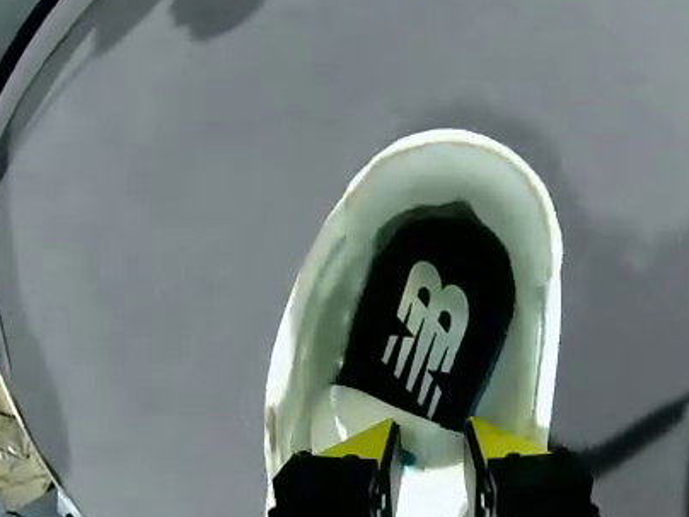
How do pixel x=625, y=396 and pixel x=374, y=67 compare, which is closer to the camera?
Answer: Pixel x=625, y=396.
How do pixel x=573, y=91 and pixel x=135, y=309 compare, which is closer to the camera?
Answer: Pixel x=573, y=91.
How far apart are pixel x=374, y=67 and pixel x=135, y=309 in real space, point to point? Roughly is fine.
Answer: 218 mm.
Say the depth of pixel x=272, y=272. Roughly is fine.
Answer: 198 mm.
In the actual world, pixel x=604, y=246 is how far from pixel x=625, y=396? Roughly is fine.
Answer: 88 mm.
